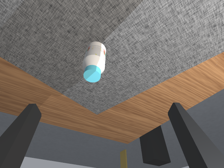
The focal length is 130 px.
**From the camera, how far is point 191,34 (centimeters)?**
~26.6 centimeters

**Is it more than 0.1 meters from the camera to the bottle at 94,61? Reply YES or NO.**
YES

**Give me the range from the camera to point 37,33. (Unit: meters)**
~0.266 meters

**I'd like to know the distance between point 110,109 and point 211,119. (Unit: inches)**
~97.8 inches

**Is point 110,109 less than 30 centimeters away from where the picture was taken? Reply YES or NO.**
NO

